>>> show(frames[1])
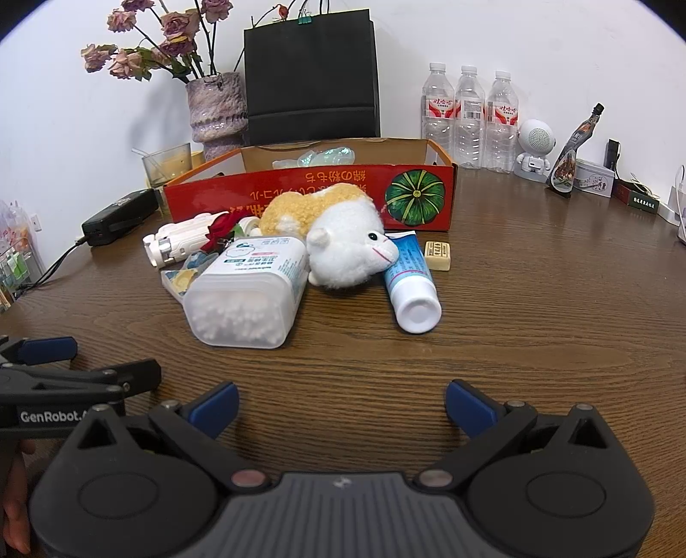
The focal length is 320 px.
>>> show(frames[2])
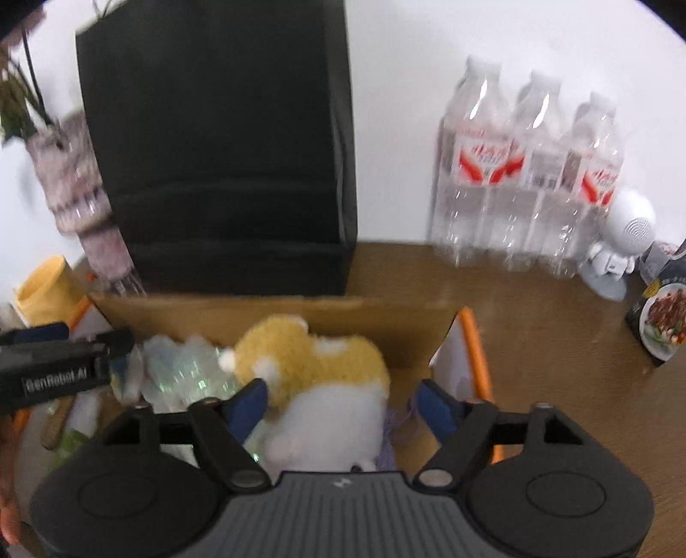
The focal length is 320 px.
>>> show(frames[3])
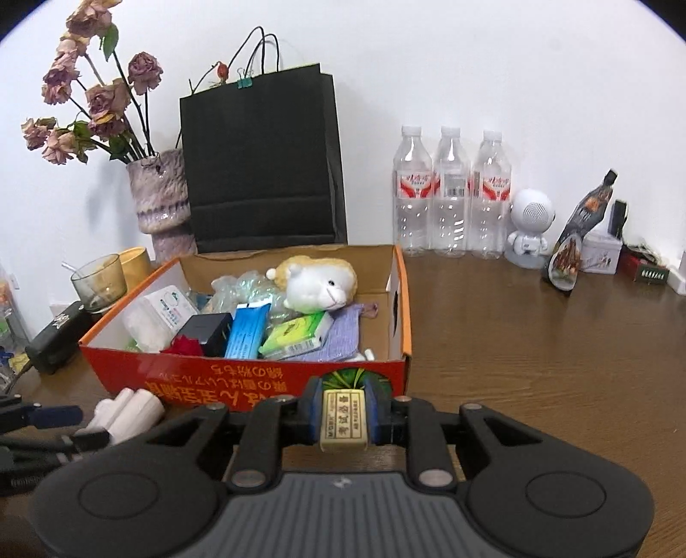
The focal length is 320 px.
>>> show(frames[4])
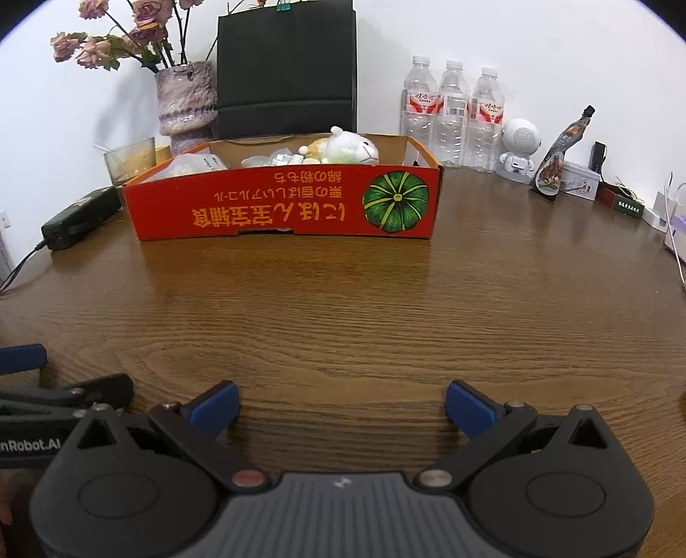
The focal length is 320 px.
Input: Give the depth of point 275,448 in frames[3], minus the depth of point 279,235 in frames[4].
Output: -0.23 metres
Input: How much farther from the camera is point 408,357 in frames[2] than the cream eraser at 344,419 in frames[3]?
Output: 0.14 metres
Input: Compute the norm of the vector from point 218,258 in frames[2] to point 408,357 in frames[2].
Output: 0.20 metres
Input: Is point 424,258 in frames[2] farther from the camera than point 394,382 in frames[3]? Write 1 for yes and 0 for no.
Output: 1
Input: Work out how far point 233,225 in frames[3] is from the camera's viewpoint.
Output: 0.49 metres
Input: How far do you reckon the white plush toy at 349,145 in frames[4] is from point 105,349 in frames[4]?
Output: 0.32 metres
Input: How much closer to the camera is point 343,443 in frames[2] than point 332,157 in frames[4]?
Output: 0.20 metres
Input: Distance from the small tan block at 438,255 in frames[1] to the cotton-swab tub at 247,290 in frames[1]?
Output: 0.16 metres
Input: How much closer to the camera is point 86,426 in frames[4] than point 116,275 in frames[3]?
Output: 0.30 metres
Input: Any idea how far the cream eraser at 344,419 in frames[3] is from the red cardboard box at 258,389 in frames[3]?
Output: 0.15 metres
